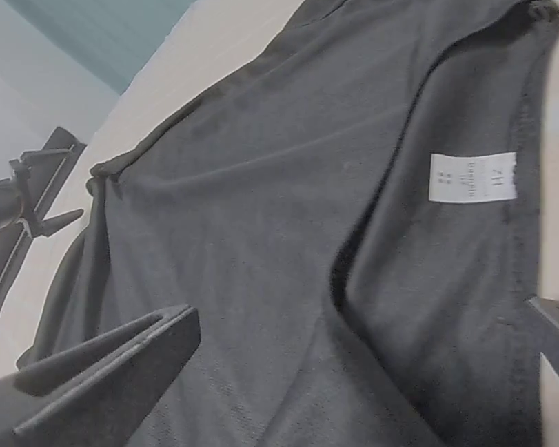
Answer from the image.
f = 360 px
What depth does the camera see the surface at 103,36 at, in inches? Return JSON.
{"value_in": 79.4}
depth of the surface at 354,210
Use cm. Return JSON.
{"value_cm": 15.9}
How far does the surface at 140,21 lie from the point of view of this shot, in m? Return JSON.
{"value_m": 1.849}
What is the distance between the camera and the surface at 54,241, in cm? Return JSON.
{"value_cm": 68.7}
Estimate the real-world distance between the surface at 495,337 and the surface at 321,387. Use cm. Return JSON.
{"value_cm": 6.6}
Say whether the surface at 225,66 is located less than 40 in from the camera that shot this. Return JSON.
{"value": true}
